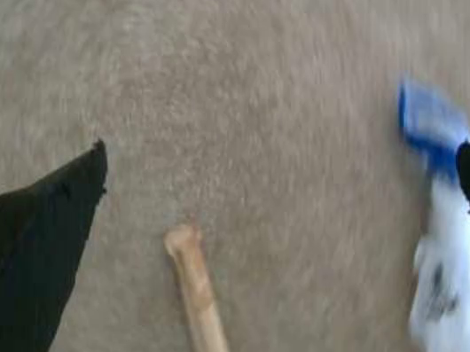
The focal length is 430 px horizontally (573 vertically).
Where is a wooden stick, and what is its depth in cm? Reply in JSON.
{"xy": [208, 330], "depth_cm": 28.2}
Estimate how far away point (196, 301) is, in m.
0.288
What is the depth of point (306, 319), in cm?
30.7
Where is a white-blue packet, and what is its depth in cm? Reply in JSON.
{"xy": [454, 286], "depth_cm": 29.4}
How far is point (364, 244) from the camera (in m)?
0.345
